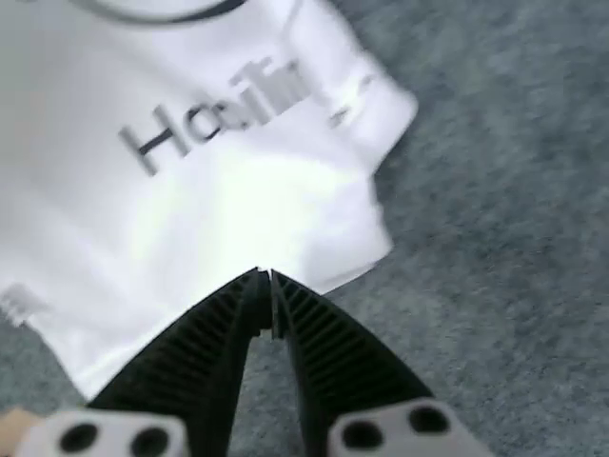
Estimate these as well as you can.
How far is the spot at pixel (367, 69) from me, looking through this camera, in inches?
6.4 inches.
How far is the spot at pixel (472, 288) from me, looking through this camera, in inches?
7.9 inches.
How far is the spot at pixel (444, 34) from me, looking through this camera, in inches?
6.6 inches.
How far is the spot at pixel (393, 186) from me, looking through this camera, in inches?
7.3 inches.
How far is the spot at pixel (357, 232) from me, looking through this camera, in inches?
7.2 inches.
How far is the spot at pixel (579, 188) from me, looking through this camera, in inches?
7.4 inches.
